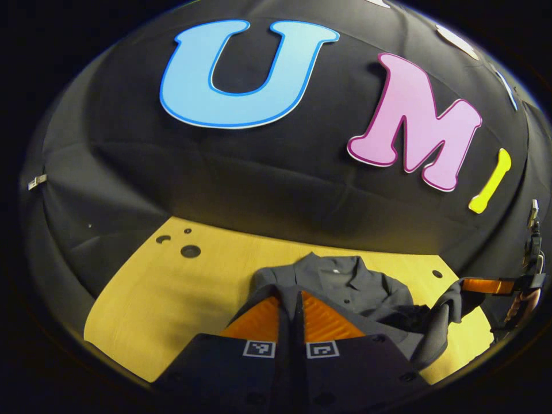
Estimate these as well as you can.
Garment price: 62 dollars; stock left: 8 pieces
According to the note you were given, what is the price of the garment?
The garment's price is 62 dollars.
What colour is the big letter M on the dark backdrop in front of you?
Pink
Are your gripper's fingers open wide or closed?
Closed, or nearly so
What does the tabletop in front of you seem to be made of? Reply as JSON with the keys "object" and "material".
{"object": "tabletop", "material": "wood"}
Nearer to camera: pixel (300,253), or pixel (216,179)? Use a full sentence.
From the camera's viewpoint, the closer of pixel (300,253) and pixel (216,179) is pixel (216,179).
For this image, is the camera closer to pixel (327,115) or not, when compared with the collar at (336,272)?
Yep.
